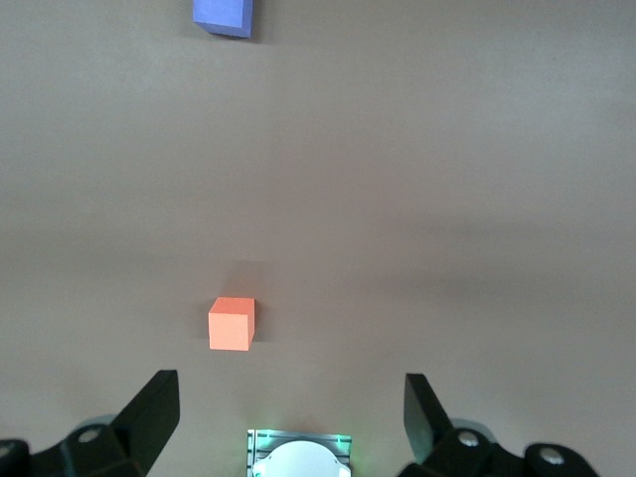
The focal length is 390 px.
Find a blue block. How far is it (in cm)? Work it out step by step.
Pixel: (224, 17)
Endpoints: (193, 18), (251, 18)
Apparent size = 251 - 193 = 58 px
Physical size ≈ 7.3 cm
Depth = focal length × physical size / apparent size = 390 × 7.3 / 58 = 49.1 cm
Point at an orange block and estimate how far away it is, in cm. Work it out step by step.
Pixel: (231, 317)
Endpoints: (230, 349), (232, 297)
Apparent size = √((232 - 230)² + (349 - 297)²) = 52 px
Physical size ≈ 8.1 cm
Depth = focal length × physical size / apparent size = 390 × 8.1 / 52 = 60.8 cm
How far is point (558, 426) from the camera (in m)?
0.716
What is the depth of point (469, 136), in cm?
56.0
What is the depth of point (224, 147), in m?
0.564
